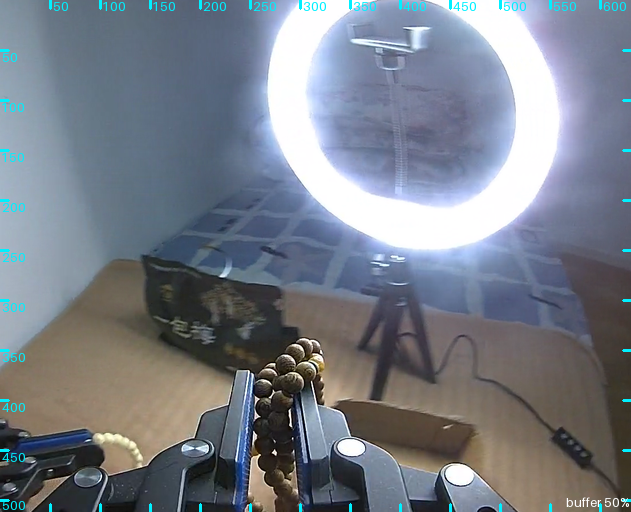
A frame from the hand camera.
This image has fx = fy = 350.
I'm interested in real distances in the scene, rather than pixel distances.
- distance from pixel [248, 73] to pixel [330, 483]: 1274mm.
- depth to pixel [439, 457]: 328mm.
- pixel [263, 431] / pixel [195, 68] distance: 1003mm.
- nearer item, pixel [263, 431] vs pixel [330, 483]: Pixel [330, 483].
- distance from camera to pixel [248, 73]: 1106mm.
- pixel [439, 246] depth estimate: 319mm.
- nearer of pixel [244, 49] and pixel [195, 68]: Pixel [195, 68].
